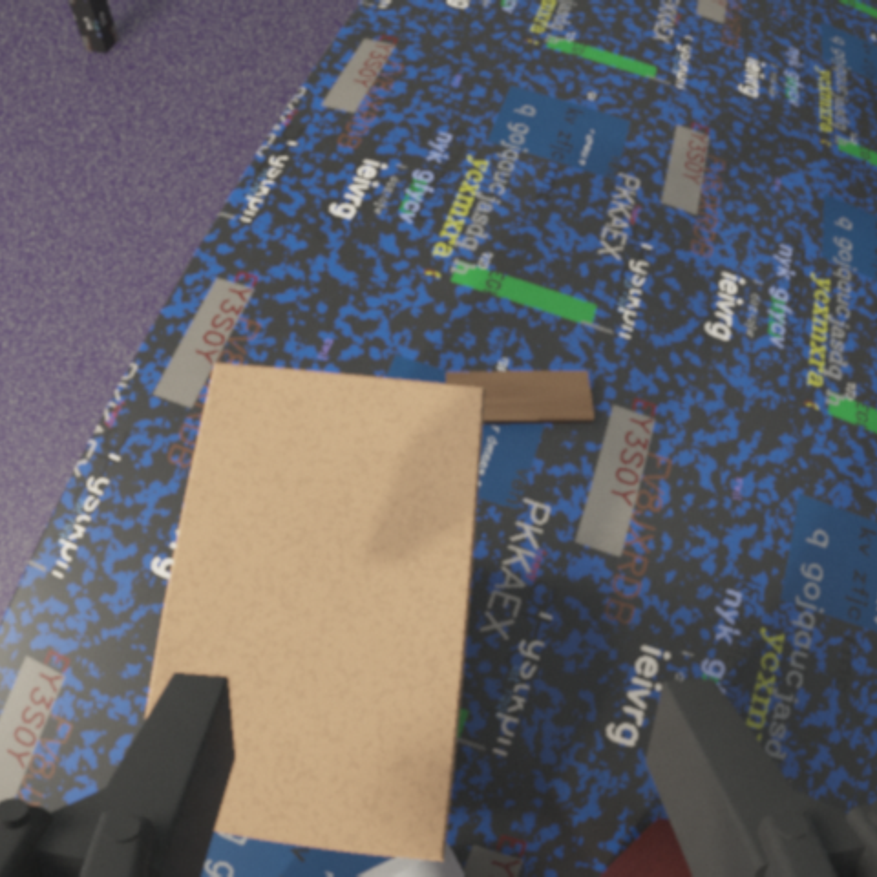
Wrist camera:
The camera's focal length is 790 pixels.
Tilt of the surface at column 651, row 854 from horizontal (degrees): 90 degrees
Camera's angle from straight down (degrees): 24 degrees
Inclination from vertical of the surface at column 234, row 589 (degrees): 90 degrees
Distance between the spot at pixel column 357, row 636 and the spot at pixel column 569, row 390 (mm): 237 millimetres
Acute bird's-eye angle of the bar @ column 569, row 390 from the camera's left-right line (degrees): 2 degrees
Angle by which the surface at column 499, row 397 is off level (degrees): 0 degrees
